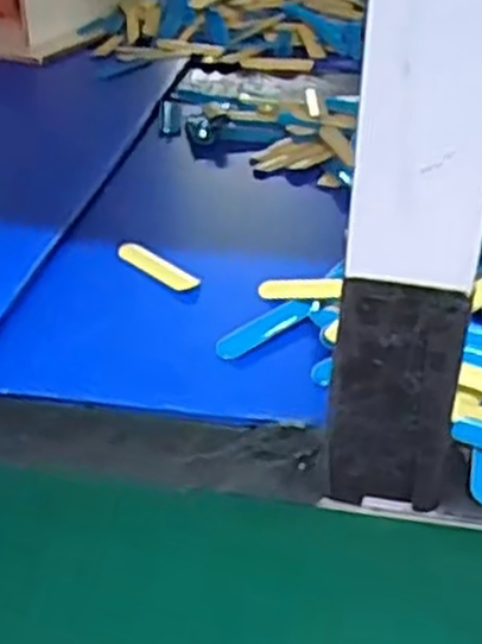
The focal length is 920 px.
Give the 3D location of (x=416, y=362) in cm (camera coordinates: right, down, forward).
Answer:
(5.8, 1.4, 30.6)

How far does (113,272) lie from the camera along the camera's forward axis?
50.0 centimetres

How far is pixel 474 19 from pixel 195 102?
1.598 ft

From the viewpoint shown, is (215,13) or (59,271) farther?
(215,13)

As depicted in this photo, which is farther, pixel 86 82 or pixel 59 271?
pixel 86 82

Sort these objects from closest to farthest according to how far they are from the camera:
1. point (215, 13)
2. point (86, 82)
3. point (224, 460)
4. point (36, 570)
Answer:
point (36, 570)
point (224, 460)
point (86, 82)
point (215, 13)

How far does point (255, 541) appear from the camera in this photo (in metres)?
0.334

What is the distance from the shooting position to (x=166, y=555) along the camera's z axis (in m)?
0.332

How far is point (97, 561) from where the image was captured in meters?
0.328

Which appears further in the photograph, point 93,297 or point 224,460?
point 93,297

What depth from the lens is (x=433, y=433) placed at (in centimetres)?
31.9

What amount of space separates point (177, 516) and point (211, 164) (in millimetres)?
353

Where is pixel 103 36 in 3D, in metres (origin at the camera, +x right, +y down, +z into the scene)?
(-0.128, -0.265, 0.878)

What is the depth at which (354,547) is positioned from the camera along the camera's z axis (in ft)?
1.090

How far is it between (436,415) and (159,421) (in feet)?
0.423

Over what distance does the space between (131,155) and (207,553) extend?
1.256ft

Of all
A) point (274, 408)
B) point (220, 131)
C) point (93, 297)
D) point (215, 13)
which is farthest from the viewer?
point (215, 13)

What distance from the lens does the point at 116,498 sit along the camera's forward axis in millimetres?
349

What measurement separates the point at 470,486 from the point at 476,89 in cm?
15.2

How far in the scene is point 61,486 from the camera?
355 millimetres

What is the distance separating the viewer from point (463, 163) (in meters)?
0.268

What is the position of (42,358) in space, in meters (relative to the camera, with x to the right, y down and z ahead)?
(-0.095, 0.018, 0.437)

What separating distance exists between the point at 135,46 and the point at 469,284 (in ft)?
2.077
